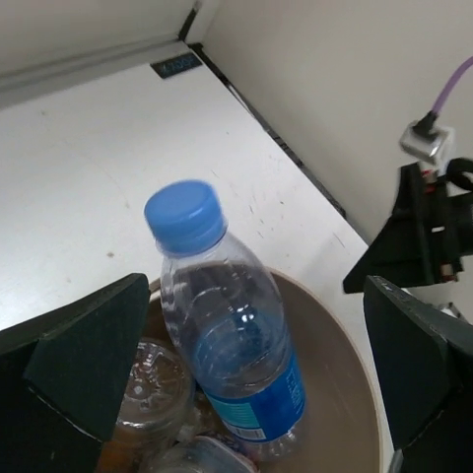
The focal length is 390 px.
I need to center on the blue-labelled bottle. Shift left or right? Looks like left.
